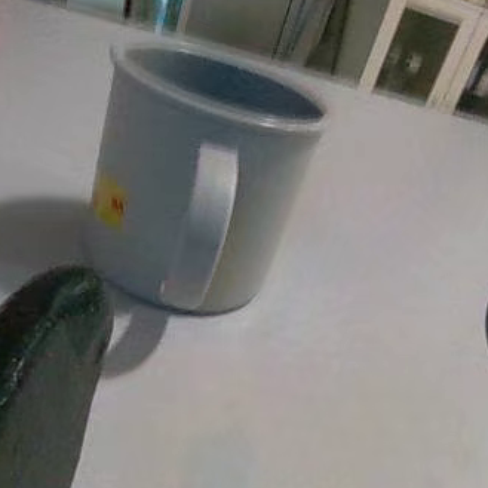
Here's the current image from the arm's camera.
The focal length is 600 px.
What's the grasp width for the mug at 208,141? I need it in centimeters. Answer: 7.1
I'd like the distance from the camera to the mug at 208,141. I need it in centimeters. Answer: 18.4
